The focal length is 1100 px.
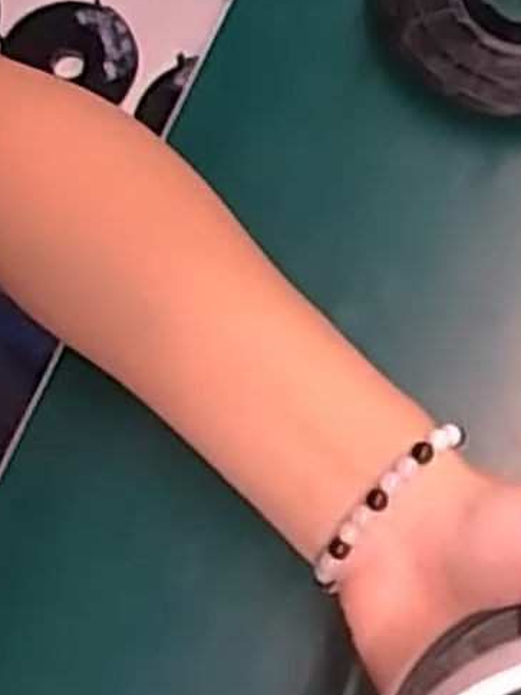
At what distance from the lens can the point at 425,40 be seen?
0.39 metres

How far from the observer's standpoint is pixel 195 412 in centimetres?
32.5

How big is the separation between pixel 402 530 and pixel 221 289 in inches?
3.41

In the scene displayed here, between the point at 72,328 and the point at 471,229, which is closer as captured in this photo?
the point at 72,328

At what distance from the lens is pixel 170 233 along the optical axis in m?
0.33

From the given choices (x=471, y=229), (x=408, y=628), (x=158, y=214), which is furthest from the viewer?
(x=471, y=229)

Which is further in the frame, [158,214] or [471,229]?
[471,229]

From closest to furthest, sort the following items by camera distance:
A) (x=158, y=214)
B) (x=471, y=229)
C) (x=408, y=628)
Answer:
(x=408, y=628) < (x=158, y=214) < (x=471, y=229)

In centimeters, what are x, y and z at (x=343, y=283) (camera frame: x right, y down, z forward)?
(2.9, -2.3, 38.7)

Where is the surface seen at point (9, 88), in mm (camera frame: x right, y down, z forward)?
(-80, -83, 350)

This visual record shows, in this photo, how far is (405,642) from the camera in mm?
293

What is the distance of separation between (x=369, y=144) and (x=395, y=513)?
0.16 m

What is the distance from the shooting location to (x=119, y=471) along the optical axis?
35.9 centimetres

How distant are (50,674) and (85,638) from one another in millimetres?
14

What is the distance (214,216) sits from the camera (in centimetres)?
33.8

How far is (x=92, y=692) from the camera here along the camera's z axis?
0.35 meters

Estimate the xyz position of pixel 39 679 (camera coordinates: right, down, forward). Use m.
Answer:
(-0.067, 0.100, 0.351)

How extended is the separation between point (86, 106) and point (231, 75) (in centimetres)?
7.7

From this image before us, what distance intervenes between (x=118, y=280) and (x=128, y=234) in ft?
0.05

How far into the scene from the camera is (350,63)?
0.40 metres

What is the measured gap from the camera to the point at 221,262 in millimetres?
327

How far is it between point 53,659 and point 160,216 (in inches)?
5.50
